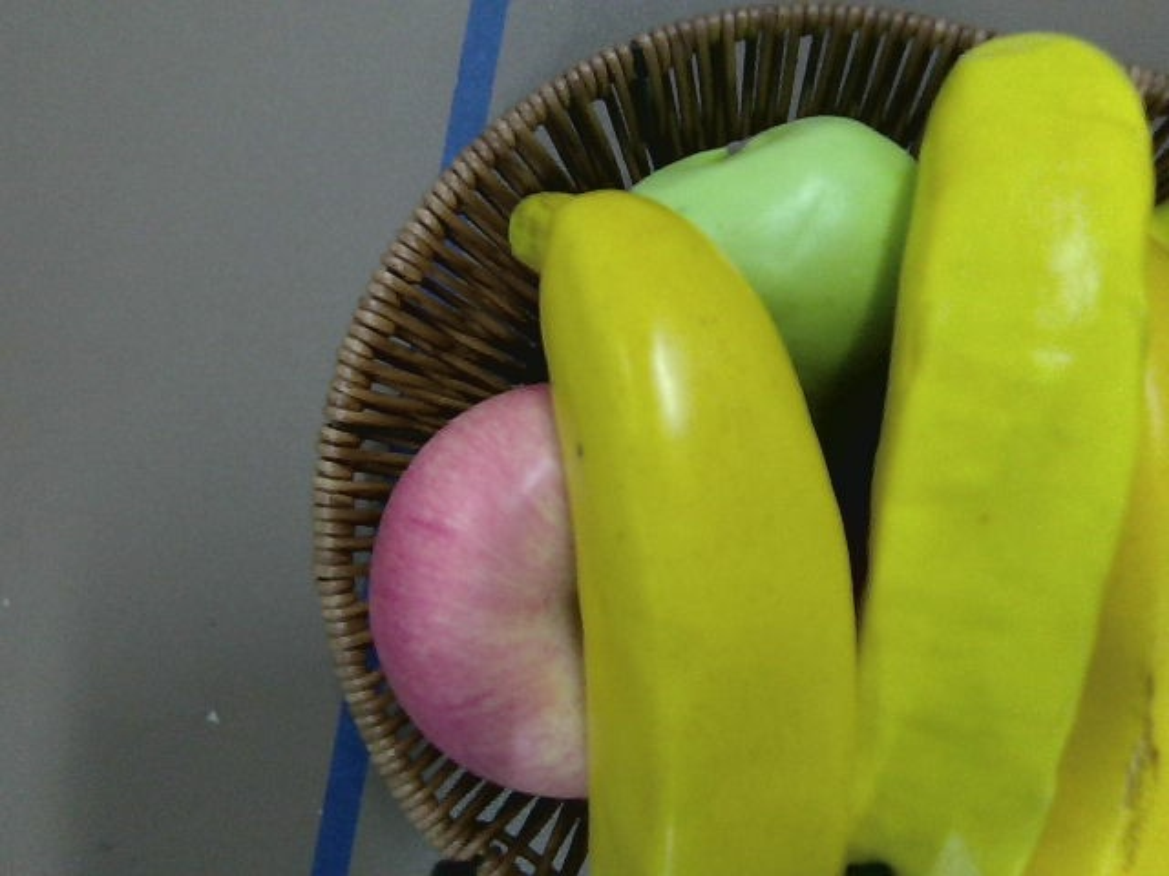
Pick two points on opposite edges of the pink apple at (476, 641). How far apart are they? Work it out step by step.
Physical size: about 6.8 cm
Opposite edges: (456, 418), (489, 780)
Size in pixels = sqrt((489 - 456)^2 + (780 - 418)^2) = 364 px
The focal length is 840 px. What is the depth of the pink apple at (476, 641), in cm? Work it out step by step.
Depth = focal length * physical size / size in pixels = 840 * 6.8 / 364 = 15.7 cm
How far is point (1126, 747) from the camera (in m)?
0.12
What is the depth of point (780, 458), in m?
0.12
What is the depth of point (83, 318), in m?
0.23
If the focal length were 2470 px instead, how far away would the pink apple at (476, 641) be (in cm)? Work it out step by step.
Depth = focal length * physical size / size in pixels = 2470 * 6.8 / 364 = 46.1 cm
